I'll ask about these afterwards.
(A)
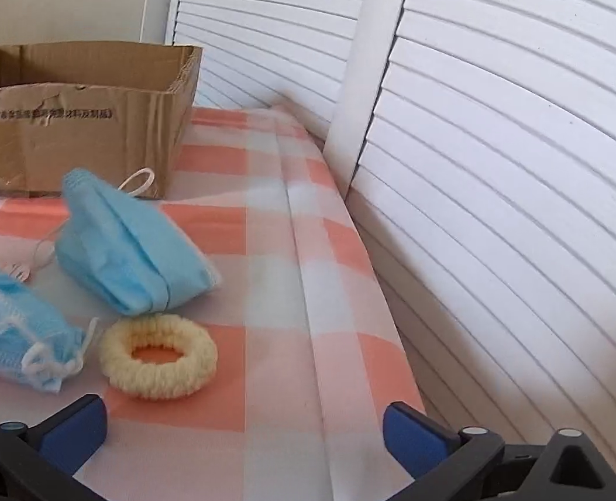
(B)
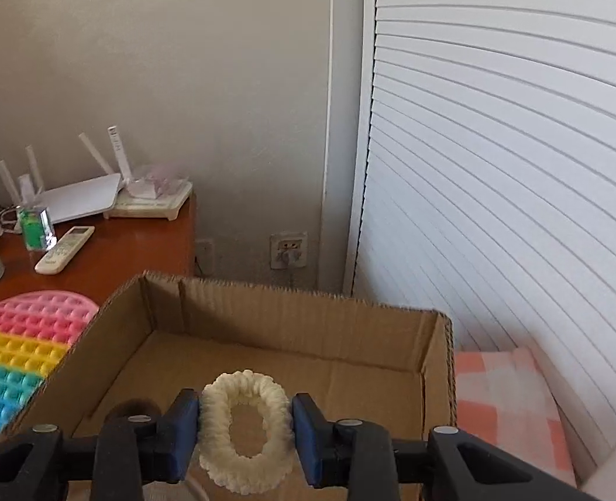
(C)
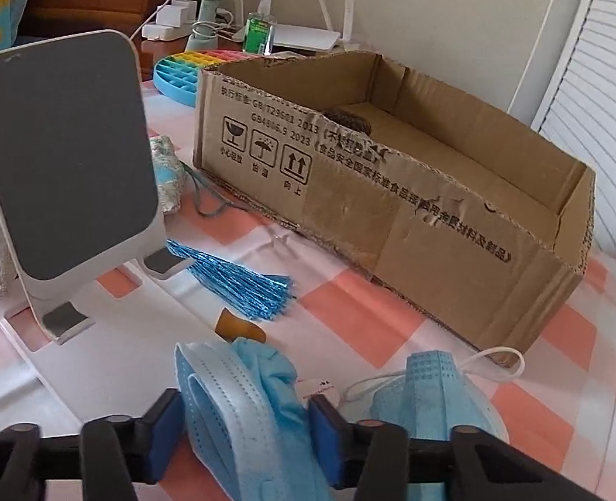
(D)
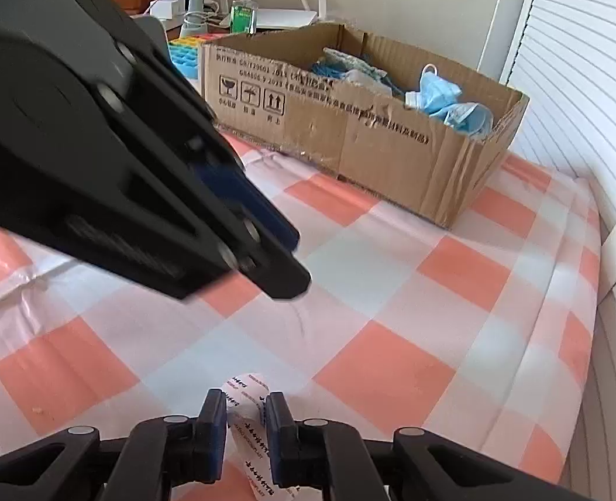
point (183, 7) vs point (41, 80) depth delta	30 inches
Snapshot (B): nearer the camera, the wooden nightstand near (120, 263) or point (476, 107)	Point (476, 107)
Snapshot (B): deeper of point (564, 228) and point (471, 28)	Point (471, 28)
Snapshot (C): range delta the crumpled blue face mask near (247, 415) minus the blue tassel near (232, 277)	-4 inches
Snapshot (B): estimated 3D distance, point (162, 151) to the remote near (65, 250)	12 inches
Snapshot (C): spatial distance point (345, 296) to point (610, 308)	10 inches
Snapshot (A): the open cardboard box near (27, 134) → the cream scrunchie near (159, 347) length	7 inches
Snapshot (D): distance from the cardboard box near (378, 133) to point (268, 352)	7 inches
